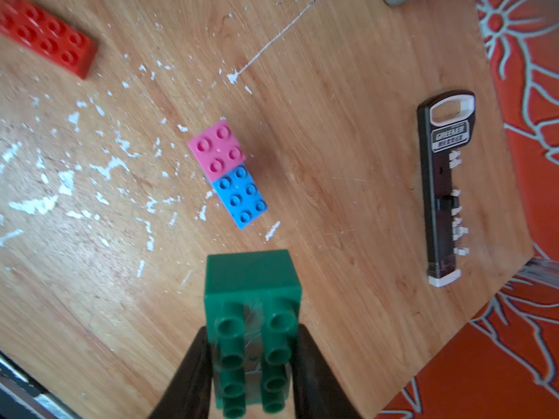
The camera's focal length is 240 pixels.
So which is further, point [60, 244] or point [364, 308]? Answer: Point [364, 308].
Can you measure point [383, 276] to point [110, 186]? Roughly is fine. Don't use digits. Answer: Thirty-eight centimetres.
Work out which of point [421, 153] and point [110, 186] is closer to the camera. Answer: Point [110, 186].
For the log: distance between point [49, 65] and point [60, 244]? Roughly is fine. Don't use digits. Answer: Sixteen centimetres.
